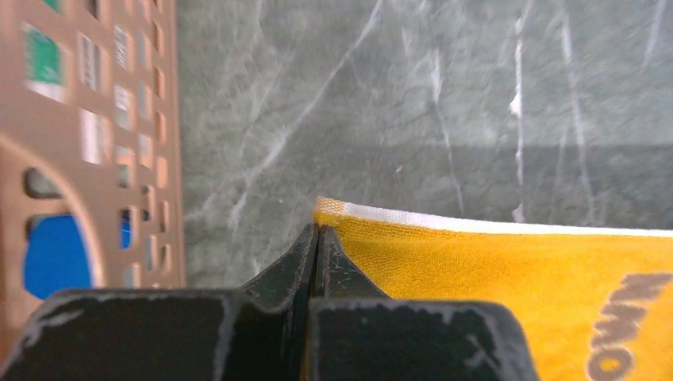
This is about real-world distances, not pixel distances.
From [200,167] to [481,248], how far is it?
17.3 centimetres

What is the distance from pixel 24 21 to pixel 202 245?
13.3 cm

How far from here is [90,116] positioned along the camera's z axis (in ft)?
0.311

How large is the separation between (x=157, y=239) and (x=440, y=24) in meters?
0.200

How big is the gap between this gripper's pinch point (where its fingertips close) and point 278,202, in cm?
5.4

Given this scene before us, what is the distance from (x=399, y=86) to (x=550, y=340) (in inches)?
7.71

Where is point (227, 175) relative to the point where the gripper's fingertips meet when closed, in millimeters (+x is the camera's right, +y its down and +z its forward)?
(-54, -27, 40)

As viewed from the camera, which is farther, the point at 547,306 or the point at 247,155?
the point at 547,306

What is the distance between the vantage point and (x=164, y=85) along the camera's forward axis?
0.165m

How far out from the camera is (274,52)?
0.193 m

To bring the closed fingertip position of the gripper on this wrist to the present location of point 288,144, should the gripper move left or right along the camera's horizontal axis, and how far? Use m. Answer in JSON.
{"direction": "left", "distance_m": 0.021}

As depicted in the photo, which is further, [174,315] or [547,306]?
[547,306]

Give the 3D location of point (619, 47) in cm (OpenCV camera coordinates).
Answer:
(19.9, -10.2, 23.7)

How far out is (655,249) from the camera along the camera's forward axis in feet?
0.781

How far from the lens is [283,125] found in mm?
195

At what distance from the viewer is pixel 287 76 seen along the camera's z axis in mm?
195

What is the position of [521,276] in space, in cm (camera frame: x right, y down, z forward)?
(12.0, 5.4, 22.0)

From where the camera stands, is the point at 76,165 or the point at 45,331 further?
the point at 76,165

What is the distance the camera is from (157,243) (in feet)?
0.484

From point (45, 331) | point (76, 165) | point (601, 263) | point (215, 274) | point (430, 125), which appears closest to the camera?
point (45, 331)

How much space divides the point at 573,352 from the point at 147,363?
0.286 meters

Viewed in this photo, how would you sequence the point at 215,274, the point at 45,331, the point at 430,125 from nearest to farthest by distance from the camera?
the point at 45,331
the point at 215,274
the point at 430,125

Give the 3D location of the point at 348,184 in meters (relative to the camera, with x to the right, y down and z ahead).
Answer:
(0.007, -0.005, 0.202)

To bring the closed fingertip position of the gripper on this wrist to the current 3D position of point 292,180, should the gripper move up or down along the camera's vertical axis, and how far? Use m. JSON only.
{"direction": "up", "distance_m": 0.024}

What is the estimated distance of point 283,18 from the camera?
0.636ft

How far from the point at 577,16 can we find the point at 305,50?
0.188m

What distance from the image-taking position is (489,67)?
0.218 meters
